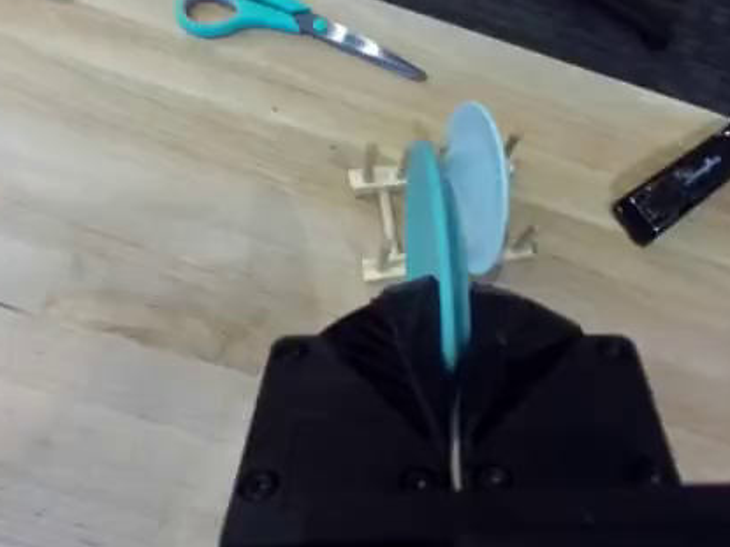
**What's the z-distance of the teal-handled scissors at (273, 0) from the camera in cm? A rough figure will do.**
Approx. 51 cm.

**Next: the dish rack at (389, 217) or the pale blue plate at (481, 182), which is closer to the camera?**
The pale blue plate.

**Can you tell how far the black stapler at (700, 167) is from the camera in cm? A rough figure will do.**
Approx. 43 cm.

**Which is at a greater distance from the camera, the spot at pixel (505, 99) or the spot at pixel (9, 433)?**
The spot at pixel (505, 99).

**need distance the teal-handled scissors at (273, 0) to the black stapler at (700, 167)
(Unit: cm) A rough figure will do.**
Approx. 35 cm.

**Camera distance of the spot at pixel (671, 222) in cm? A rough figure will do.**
Approx. 48 cm.

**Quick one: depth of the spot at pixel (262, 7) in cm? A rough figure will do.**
Approx. 51 cm.

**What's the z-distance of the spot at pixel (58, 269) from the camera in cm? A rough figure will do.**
Approx. 47 cm.

